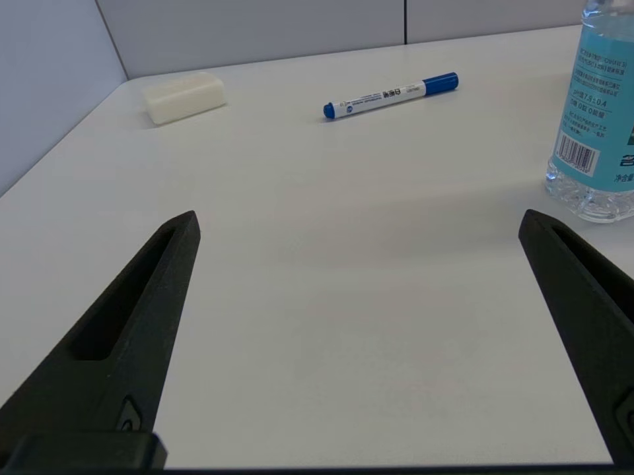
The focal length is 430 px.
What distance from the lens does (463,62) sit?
505mm

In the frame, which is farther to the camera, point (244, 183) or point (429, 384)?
point (244, 183)

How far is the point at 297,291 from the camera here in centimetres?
24.7

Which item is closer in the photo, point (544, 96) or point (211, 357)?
point (211, 357)

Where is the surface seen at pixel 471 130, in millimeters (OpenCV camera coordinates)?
(135, -94, 368)

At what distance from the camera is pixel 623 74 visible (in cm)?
20.5

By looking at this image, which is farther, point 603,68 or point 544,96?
point 544,96

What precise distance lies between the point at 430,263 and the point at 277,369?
4.22 inches

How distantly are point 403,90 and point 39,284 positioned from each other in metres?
0.35

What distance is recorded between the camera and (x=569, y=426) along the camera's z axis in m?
0.17

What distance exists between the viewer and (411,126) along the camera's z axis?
0.39 metres

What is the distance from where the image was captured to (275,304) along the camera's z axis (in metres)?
0.24

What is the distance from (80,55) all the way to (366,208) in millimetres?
447

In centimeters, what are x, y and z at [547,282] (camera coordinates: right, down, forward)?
(5.9, 1.1, 10.5)

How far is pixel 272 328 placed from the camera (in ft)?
0.75

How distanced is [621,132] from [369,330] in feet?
0.56

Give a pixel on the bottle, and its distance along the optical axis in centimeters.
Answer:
(630, 113), 21.1 centimeters

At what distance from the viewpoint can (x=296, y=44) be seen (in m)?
0.60
